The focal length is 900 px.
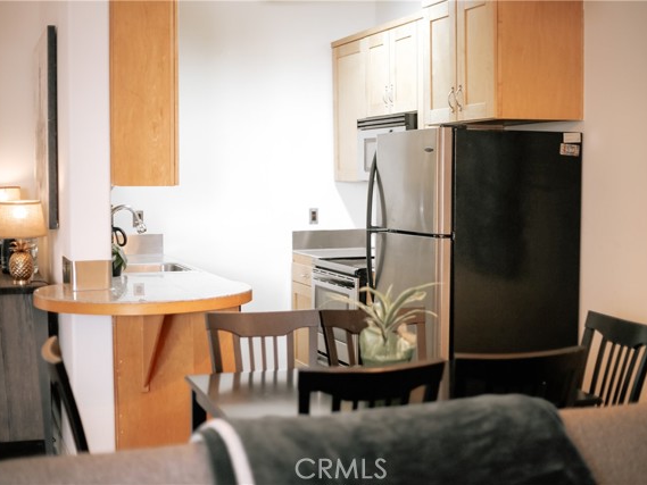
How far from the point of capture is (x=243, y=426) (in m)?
1.74

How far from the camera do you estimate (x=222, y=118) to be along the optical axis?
5759mm

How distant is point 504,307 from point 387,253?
68 centimetres

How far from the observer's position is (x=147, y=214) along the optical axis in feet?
18.3

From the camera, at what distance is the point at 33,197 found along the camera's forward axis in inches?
217

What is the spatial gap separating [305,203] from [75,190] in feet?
7.98

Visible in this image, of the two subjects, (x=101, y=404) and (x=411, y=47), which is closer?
(x=101, y=404)

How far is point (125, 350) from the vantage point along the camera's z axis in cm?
371

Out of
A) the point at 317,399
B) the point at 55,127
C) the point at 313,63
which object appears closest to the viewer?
the point at 317,399

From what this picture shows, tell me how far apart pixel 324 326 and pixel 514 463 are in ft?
4.55

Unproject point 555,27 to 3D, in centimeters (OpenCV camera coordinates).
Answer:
(106, -98, 408)

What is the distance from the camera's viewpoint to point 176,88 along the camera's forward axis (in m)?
3.90

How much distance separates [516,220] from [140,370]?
1.79m

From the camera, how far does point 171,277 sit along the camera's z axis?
4.42m

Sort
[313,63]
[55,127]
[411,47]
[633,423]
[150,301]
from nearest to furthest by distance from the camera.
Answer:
[633,423]
[150,301]
[55,127]
[411,47]
[313,63]

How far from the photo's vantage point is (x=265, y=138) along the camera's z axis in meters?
5.89

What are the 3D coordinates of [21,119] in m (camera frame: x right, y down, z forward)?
(-1.84, -0.75, 5.48)

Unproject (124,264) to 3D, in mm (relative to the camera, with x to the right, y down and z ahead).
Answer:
(-961, 104, 4351)

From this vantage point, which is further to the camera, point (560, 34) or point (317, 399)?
point (560, 34)

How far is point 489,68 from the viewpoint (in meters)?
4.05

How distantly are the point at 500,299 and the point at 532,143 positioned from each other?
2.38ft

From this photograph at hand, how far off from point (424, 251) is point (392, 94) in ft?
4.67

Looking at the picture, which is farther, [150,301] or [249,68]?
[249,68]
